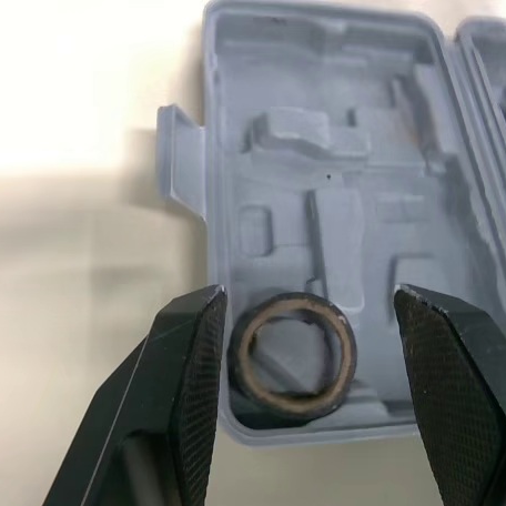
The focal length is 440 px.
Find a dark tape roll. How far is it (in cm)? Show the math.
Pixel: (289, 405)
Edges: (231, 338), (354, 369)
Apparent span = √((354 - 231)² + (369 - 338)²) = 127 px
Physical span ≈ 4.2 cm
Depth = focal length · physical span / apparent span = 440 · 4.2 / 127 = 14.6 cm
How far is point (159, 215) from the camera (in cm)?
17.4
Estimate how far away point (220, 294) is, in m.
0.091
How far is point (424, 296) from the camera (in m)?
0.084
